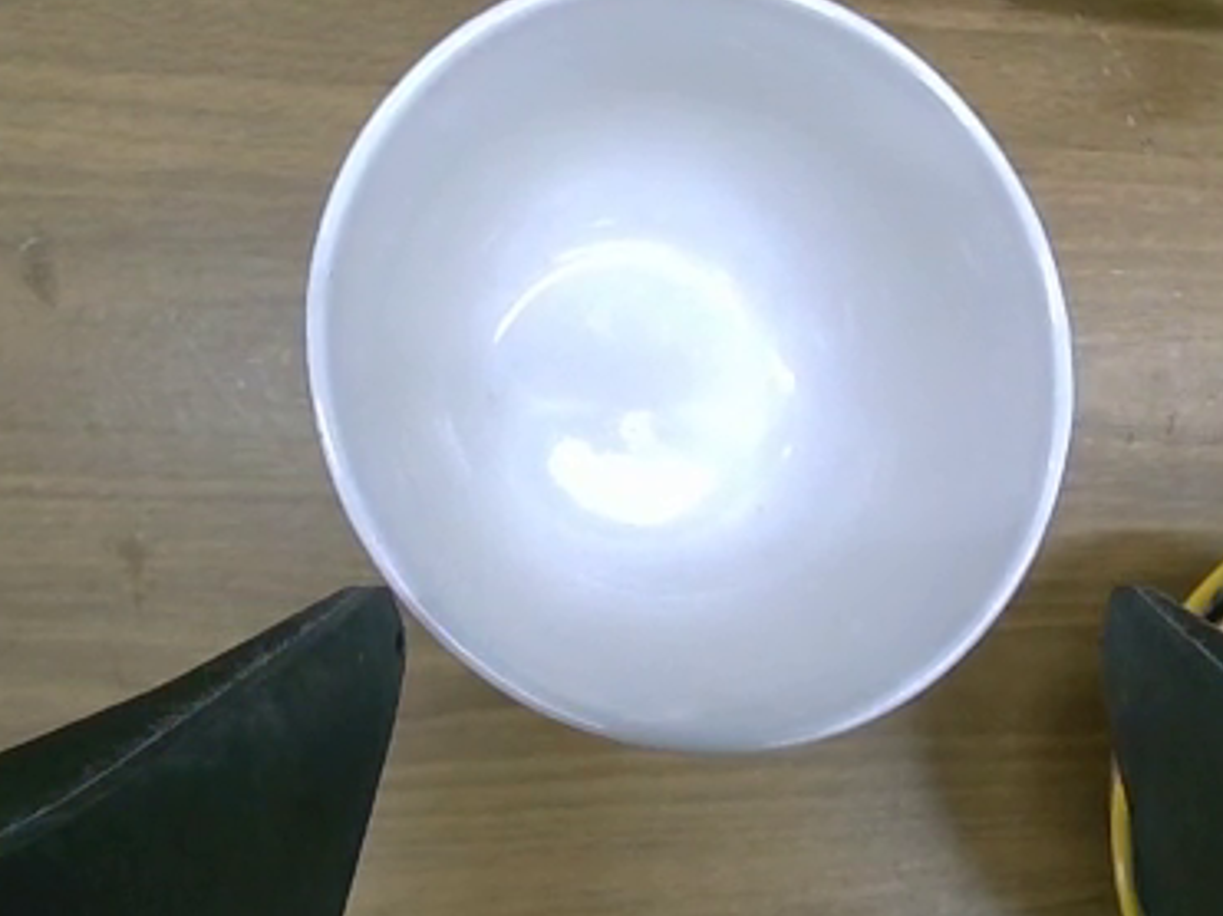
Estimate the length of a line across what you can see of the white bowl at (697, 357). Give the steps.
Physical span ≈ 11.4 cm
Edges: (311, 357), (1069, 357)
Span in the image = 1069 - 311 = 758 px
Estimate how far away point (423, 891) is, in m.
0.26
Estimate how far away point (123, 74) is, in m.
0.25
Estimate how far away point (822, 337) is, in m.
0.24
